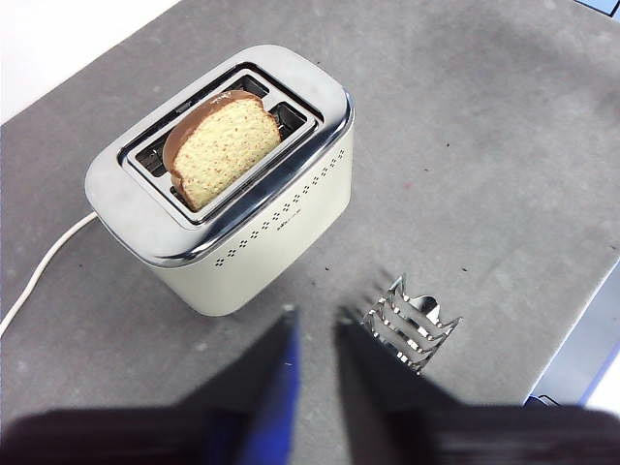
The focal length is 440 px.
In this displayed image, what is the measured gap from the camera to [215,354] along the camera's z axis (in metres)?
0.503

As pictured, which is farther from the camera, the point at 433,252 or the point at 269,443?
the point at 433,252

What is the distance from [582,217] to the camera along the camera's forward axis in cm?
55.5

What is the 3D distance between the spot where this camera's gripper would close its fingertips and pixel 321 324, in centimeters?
38.7

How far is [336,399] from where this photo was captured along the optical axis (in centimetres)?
47.4

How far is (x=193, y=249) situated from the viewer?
36.4 cm

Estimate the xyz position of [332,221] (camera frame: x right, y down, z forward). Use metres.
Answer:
(0.019, -0.015, 0.547)

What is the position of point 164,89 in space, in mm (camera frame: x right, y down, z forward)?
(-237, -222, 683)

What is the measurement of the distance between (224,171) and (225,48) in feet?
1.352

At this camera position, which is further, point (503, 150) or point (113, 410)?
point (503, 150)

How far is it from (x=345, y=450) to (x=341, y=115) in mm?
337

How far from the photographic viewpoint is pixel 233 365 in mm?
94

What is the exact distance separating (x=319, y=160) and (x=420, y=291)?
21.6 cm

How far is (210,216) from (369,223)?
0.816 feet

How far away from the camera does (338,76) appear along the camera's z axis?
2.246 feet

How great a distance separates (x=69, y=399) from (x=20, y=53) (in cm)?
48.8

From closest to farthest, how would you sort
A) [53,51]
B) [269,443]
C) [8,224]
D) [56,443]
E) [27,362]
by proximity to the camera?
[56,443]
[269,443]
[27,362]
[8,224]
[53,51]

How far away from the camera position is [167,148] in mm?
362

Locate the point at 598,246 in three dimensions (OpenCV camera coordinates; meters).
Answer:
(0.341, 0.016, 0.537)

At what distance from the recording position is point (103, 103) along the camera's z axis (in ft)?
2.224

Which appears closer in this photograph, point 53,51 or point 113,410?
point 113,410

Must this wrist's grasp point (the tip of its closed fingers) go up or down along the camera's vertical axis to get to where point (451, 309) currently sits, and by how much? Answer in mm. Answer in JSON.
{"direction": "down", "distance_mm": 62}

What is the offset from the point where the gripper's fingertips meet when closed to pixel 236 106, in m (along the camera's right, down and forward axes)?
(-0.067, -0.134, 0.237)

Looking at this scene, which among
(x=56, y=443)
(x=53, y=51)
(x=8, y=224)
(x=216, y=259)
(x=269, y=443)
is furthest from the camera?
(x=53, y=51)

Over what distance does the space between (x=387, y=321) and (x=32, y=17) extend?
0.635m

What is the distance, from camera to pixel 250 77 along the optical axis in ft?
1.472

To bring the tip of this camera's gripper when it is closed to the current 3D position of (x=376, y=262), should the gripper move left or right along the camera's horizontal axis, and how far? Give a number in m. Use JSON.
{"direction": "right", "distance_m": 0.073}
